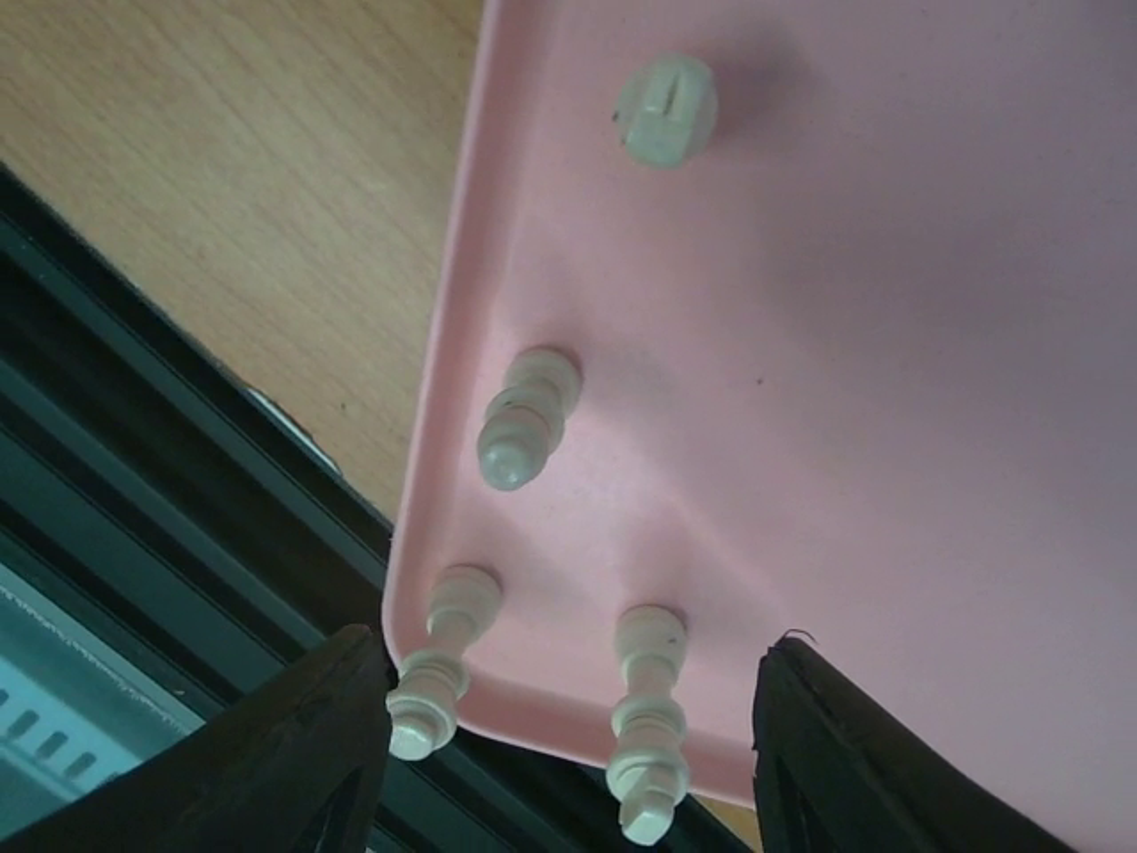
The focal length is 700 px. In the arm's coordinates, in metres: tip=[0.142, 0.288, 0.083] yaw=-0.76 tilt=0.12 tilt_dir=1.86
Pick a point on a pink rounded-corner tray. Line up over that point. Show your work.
Pink rounded-corner tray: at (850, 329)
Going straight down, the gripper lands at: (610, 460)
Gap right in the picture ≈ 0.049 m
Gap up in the picture ≈ 0.031 m
Picture right, in the arm's axes = (cos(yaw), sin(yaw)) = (cos(-0.76), sin(-0.76)) = (0.725, -0.689)
Picture up, in the arm's axes = (-sin(yaw), cos(yaw)) = (0.689, 0.725)
Move = gap right * picture right + gap up * picture up = 0.049 * (0.725, -0.689) + 0.031 * (0.689, 0.725) = (0.057, -0.011) m
New position = tip + move = (0.142, 0.288) + (0.057, -0.011) = (0.199, 0.277) m
Distance to move = sqrt(0.057^2 + (-0.011)^2) = 0.058 m
Lined up before the move (within 0.02 m)? 0.058 >= 0.02, so no
